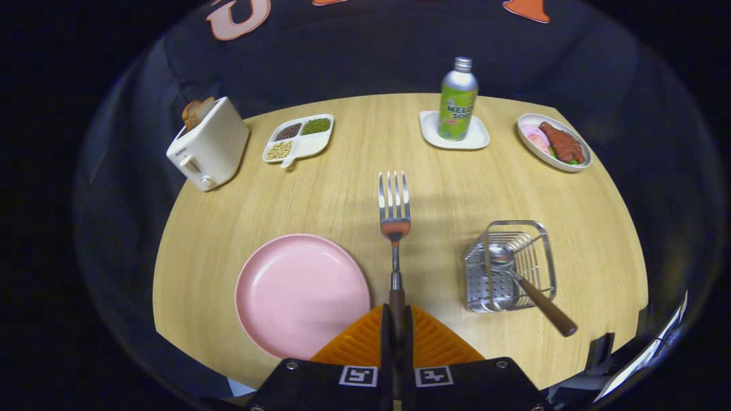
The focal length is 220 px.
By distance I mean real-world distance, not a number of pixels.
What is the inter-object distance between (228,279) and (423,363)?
15.24 inches

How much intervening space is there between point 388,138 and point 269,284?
396mm

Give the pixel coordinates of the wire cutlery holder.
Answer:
(510, 264)

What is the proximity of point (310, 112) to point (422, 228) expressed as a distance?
51.4 centimetres

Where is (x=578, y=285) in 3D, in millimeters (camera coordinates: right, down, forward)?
(324, 139, 203)

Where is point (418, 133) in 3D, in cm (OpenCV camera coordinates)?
(11.1, -18.4, 45.9)

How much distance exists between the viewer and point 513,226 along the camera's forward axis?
0.29 metres

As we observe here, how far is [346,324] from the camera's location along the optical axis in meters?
0.26

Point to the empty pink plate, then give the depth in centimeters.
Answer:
(301, 295), 28.9 centimeters

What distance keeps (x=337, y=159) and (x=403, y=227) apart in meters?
0.32

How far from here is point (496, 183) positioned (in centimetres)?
34.5

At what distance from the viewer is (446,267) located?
0.918 feet

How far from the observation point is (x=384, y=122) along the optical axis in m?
0.50

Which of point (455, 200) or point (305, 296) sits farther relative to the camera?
point (455, 200)

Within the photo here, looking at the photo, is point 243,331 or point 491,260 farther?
point 243,331

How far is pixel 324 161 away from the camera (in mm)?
451

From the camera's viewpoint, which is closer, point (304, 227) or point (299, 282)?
point (299, 282)

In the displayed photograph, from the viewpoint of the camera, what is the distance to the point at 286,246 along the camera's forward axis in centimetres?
32.3

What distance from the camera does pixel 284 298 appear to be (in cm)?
28.8

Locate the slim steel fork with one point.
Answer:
(394, 217)
